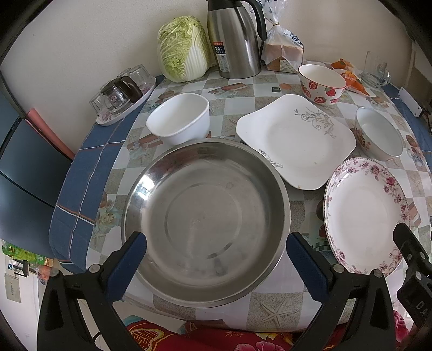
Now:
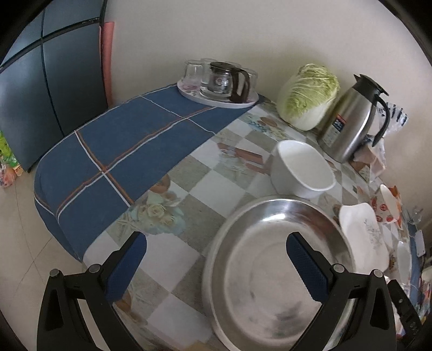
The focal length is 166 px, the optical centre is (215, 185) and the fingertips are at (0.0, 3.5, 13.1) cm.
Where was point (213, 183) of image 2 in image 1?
[128, 177]
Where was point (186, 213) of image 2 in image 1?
[119, 208]
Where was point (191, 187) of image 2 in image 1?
[117, 189]
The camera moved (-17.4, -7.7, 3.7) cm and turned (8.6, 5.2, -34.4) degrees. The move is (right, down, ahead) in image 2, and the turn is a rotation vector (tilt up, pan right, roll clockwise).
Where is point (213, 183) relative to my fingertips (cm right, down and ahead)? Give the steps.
Same point in image 1: (128, 177)
Lens distortion: too large to triangulate
Estimated depth ≈ 26.1 cm
Right of the camera = (x - centre x) × depth / focal length = (213 - 215) × 26.1 / 166 = -0.3 cm
Down from the camera = (y - centre y) × depth / focal length = (183 - 185) × 26.1 / 166 = -0.3 cm
Offset = (right, down, depth) - fingertips = (-0.3, -0.3, 26.1) - (0.0, 3.5, 13.1) = (-0.3, -3.8, 13.0) cm
Between the fingers? no
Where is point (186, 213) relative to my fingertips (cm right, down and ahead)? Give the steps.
Same point in image 1: (119, 208)
Lens distortion: too large to triangulate
Estimated depth ≈ 22.2 cm
Right of the camera = (x - centre x) × depth / focal length = (186 - 215) × 22.2 / 166 = -3.9 cm
Down from the camera = (y - centre y) × depth / focal length = (213 - 185) × 22.2 / 166 = 3.7 cm
Offset = (right, down, depth) - fingertips = (-3.9, 3.7, 22.2) - (0.0, 3.5, 13.1) = (-3.9, 0.2, 9.1) cm
Between the fingers? no
